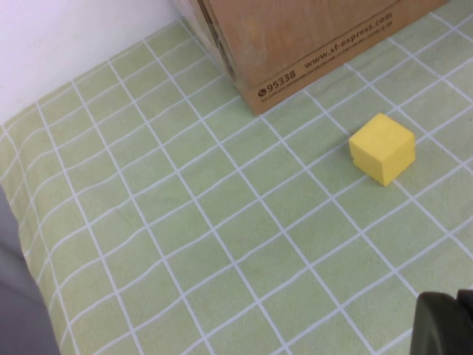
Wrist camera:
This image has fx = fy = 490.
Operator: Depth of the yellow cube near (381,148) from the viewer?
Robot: I'd estimate 381 mm.
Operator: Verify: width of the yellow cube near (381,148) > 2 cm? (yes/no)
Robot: Yes
